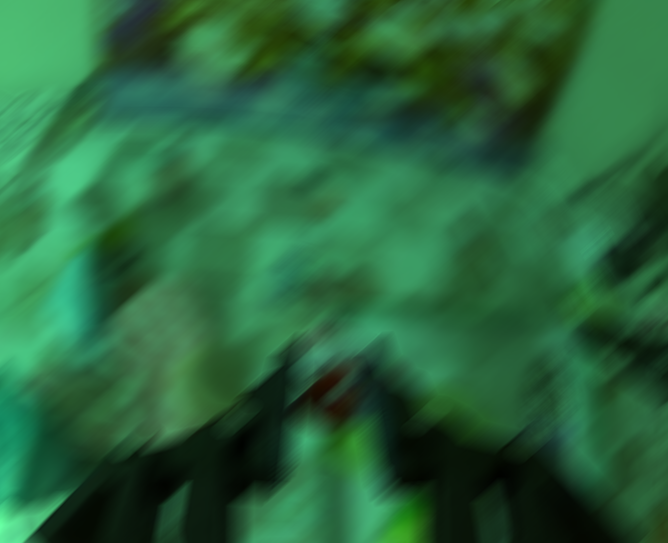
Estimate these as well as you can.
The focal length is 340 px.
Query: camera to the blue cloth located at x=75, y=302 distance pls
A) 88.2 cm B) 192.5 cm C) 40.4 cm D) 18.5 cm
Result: D
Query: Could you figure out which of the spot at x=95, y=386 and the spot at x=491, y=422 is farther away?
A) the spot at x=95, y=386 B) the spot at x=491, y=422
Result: B
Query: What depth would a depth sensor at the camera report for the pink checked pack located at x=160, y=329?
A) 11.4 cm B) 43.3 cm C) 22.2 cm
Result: C
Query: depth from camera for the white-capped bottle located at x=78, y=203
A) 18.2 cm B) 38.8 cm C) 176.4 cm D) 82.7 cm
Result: A
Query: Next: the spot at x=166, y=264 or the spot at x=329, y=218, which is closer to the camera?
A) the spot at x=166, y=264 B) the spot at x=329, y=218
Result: A
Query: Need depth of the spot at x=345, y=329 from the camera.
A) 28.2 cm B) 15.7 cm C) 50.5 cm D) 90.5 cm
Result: A
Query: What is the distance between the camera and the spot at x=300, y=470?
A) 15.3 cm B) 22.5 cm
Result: B
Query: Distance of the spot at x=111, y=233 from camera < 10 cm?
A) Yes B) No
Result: B
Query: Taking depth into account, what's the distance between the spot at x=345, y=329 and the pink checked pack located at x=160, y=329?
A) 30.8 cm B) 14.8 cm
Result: B
